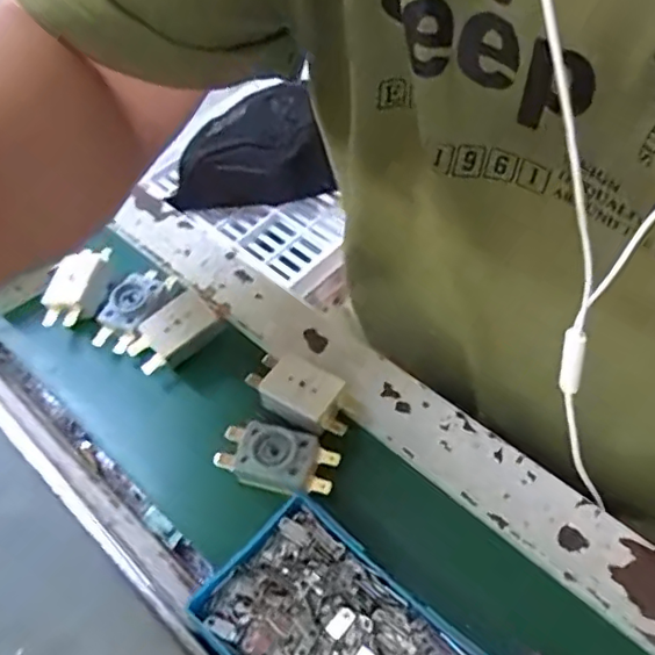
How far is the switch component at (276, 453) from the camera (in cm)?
32.1
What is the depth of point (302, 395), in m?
0.332
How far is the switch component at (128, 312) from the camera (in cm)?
38.8
